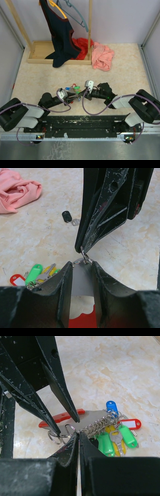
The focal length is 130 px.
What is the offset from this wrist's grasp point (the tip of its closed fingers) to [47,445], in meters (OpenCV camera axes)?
(-0.062, 0.035, 0.101)

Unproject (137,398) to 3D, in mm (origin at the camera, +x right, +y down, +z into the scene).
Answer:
(137, -42, 305)

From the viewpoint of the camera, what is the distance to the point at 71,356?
0.402m

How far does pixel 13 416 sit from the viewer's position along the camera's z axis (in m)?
0.308

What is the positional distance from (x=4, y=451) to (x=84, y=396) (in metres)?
0.206

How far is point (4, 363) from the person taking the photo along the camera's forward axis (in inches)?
4.72

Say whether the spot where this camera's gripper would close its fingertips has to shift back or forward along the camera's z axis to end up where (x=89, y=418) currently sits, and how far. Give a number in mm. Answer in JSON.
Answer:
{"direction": "forward", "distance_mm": 91}

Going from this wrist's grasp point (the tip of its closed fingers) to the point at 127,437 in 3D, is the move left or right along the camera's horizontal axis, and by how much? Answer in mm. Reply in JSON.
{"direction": "right", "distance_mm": 87}

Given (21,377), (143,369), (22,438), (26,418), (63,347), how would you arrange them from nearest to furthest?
(21,377), (22,438), (26,418), (143,369), (63,347)

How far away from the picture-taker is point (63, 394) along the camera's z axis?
5.92 inches

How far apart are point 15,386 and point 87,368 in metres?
0.276

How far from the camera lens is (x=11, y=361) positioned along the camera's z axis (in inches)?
4.82

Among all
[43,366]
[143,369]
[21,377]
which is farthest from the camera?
[143,369]

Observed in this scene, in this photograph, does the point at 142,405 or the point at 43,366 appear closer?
the point at 43,366

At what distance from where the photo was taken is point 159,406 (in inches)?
11.44

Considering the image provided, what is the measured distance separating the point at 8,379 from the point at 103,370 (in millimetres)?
286

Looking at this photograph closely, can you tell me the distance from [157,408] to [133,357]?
19.4cm

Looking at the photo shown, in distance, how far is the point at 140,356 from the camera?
1.290 ft

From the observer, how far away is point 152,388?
32.0cm

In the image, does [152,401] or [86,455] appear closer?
[86,455]

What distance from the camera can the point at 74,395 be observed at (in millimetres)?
316

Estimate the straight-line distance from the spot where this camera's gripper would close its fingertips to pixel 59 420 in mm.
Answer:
88

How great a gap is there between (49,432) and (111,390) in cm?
18.0

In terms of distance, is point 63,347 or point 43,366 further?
point 63,347

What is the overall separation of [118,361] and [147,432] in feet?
0.770

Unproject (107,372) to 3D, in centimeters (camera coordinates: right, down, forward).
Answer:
(7.5, -12.1, 35.7)

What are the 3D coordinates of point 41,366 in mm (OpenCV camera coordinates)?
(-47, -60, 161)
